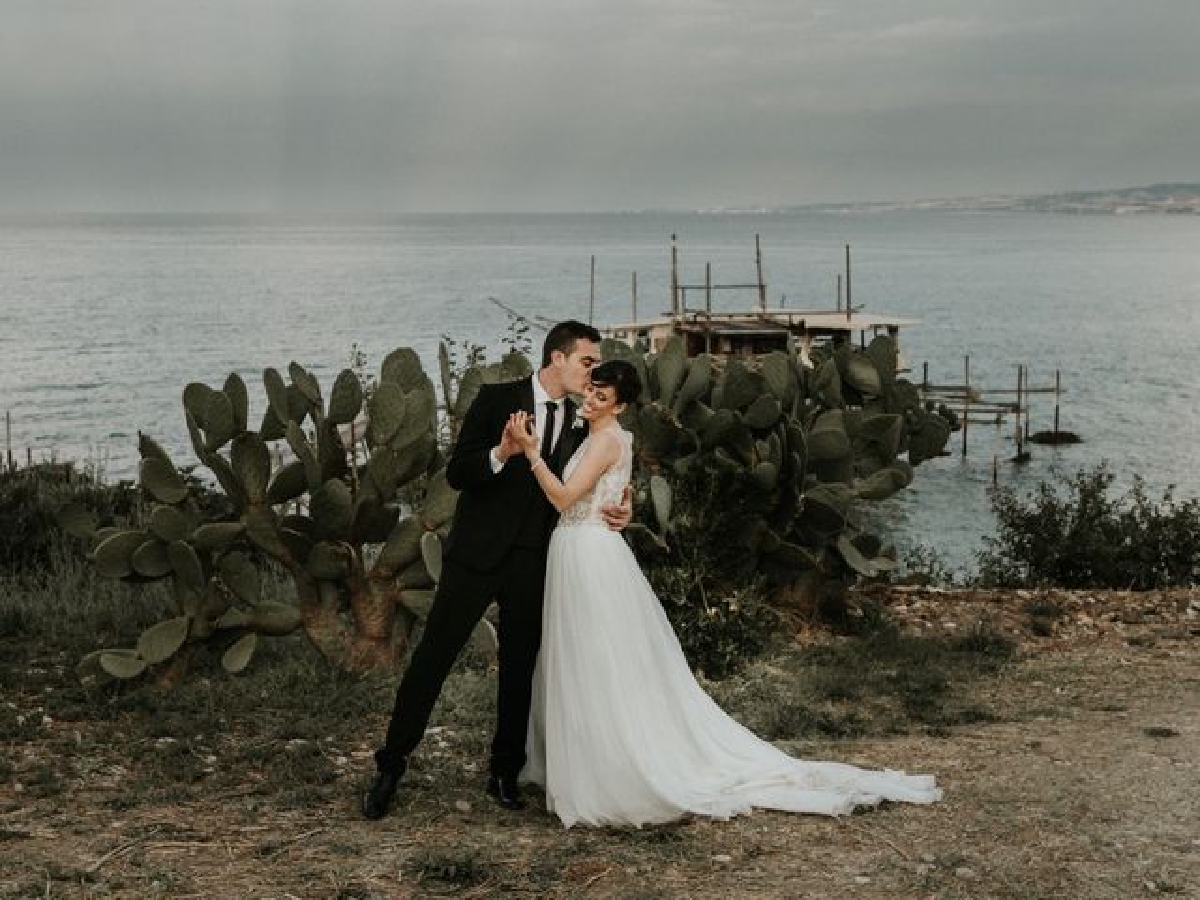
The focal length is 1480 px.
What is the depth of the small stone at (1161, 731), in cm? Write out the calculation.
Edge pixels: (1142, 732), (1179, 732)
True span ≈ 17.8 cm
Span in pixels = 1179 − 1142 = 37 px
Depth = focal length × true span / span in pixels = 1480 × 17.8 / 37 = 712.0 cm
